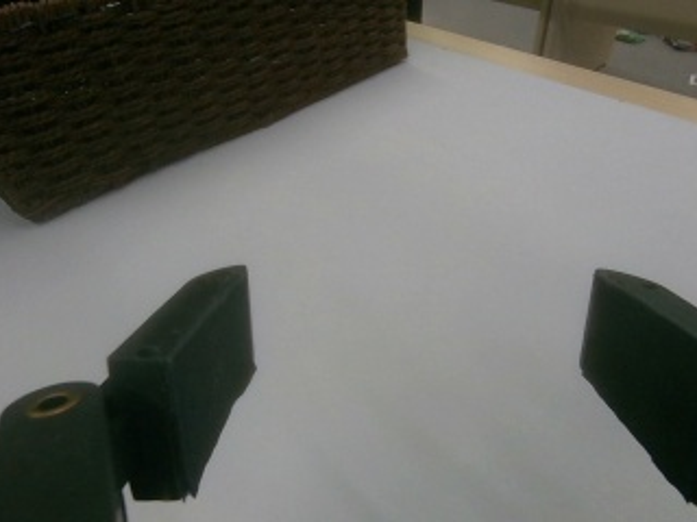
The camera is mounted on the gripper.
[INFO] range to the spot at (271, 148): 0.380 meters
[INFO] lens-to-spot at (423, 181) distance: 0.331 meters
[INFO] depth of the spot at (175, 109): 0.353 meters
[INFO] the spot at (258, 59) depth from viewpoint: 0.377 meters
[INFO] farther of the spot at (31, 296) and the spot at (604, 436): the spot at (31, 296)
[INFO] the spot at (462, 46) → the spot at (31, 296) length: 0.498 meters
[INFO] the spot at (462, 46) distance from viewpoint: 0.550 meters
